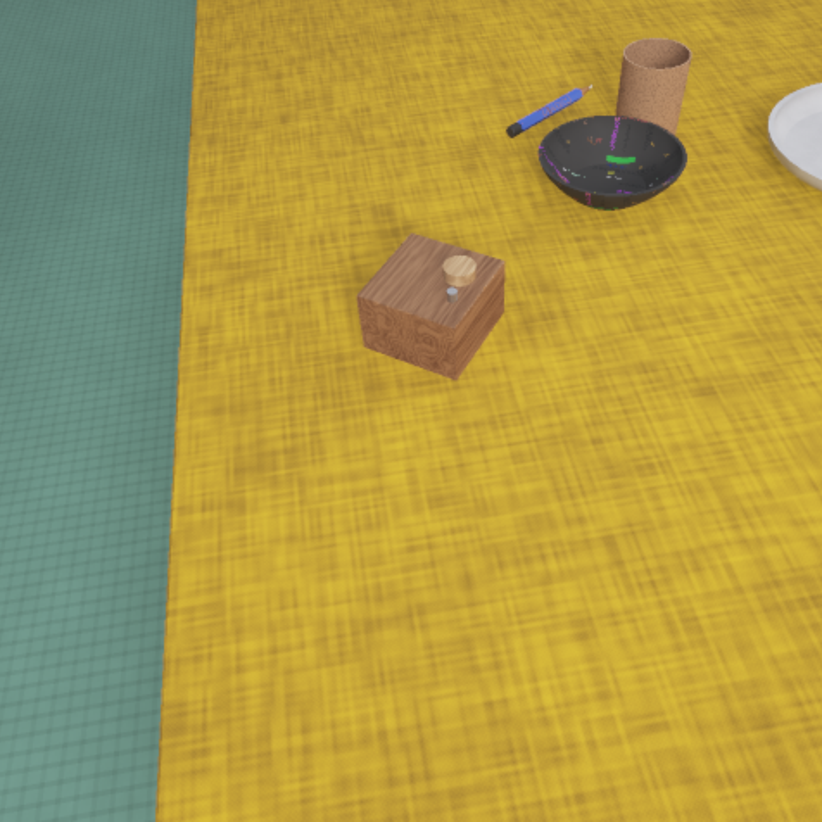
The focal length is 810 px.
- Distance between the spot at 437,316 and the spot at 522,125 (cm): 30.1
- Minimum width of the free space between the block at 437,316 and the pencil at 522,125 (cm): 21.1
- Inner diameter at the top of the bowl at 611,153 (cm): 11.0
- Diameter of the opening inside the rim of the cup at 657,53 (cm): 5.2
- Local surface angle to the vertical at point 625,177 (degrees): 88
